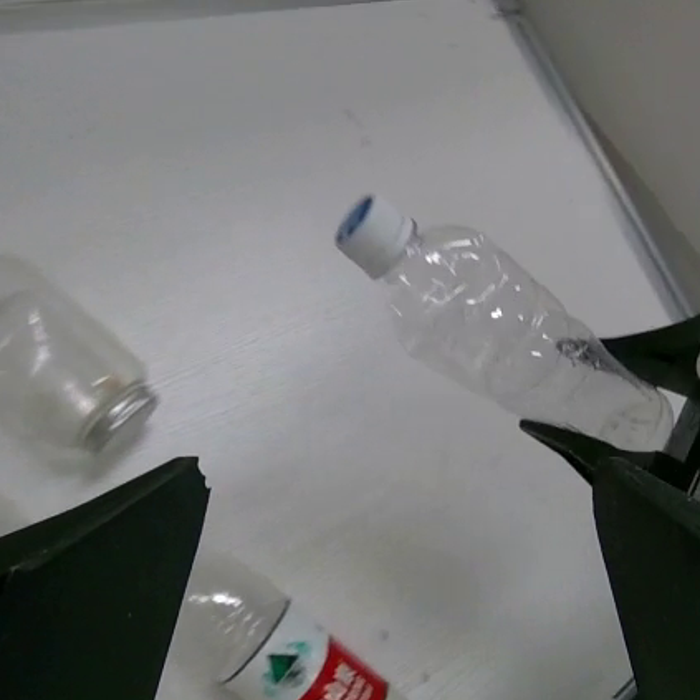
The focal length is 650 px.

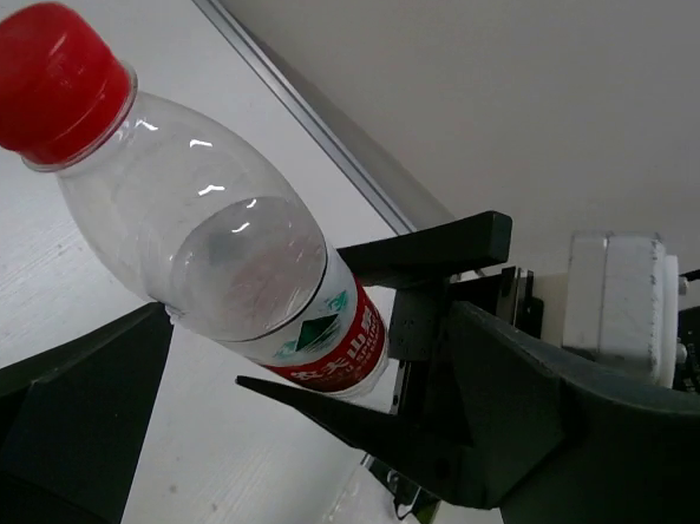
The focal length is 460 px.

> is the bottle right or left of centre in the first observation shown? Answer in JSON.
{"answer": "right"}
